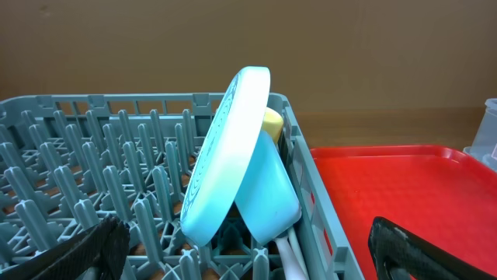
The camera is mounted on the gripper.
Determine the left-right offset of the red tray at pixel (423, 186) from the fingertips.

right: 26.4cm

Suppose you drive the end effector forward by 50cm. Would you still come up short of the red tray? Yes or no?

no

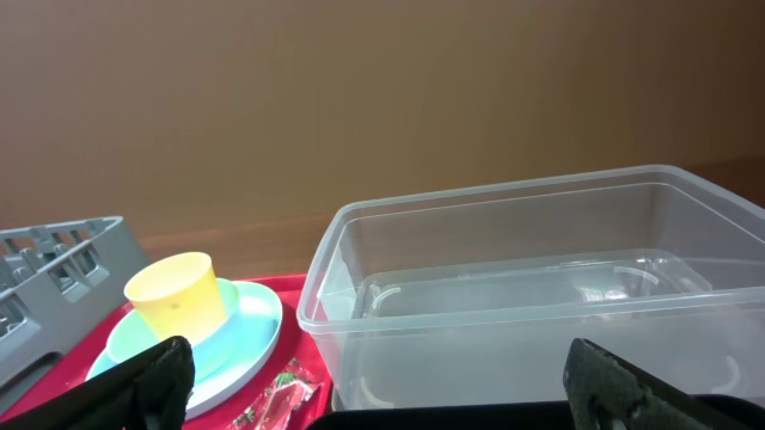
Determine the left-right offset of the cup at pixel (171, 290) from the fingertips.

left: 18.0cm

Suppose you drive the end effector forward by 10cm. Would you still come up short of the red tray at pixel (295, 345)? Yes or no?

yes

